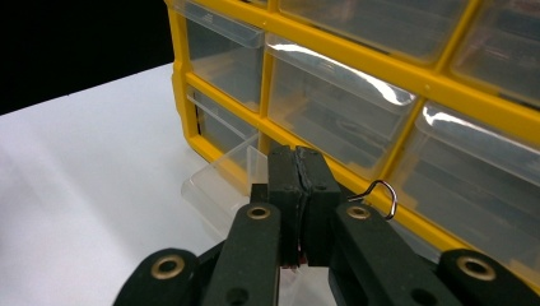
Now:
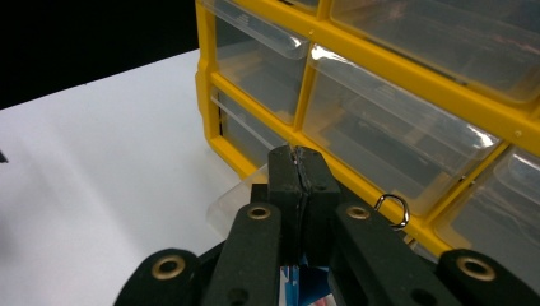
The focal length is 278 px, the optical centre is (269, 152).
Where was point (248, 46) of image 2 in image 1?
[219, 47]
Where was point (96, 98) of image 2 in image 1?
[78, 107]
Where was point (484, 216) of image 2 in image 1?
[419, 169]
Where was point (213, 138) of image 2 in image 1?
[192, 137]
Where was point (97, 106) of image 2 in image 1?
[79, 114]
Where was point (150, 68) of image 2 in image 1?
[132, 78]
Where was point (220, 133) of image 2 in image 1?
[199, 132]
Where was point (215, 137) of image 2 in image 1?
[194, 135]
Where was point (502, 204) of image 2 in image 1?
[430, 155]
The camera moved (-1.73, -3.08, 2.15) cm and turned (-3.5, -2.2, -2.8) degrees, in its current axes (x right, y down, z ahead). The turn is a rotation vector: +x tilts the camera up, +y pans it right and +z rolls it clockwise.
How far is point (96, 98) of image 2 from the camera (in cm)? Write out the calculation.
In image 1: (78, 107)
Lens distortion: small
Corrected for the turn = (78, 107) rotated by (3.5, 2.2, 2.8) degrees = (94, 82)
Parallax in y = 82 − 98 = -16 px
Pixels from centre = 82 − 152 = -70 px
Depth = (focal length × move down − pixels from centre × move ahead) ÷ parallax = (278 × (-3.08) − (-70) × 2.15) ÷ (-16) = (-856.24 − (-150.5)) ÷ (-16) = -705.74 ÷ (-16) = 44.1 cm
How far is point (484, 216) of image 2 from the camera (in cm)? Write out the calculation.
In image 1: (419, 169)
Lens distortion: small
Corrected for the turn = (419, 169) rotated by (3.5, 2.2, 2.8) degrees = (432, 160)
Parallax in y = 160 − 216 = -56 px
Pixels from centre = 160 − 152 = 8 px
Depth = (focal length × move down − pixels from centre × move ahead) ÷ parallax = (278 × (-3.08) − 8 × 2.15) ÷ (-56) = (-856.24 − 17.2) ÷ (-56) = -873.44 ÷ (-56) = 15.6 cm
